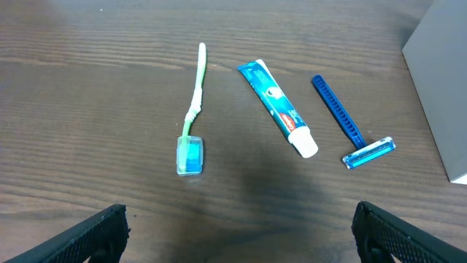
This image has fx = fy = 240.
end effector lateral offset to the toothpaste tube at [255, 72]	right by 0.9 inches
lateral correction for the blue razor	right
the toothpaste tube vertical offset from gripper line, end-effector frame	up by 0.6 inches
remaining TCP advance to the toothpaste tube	7.9 inches
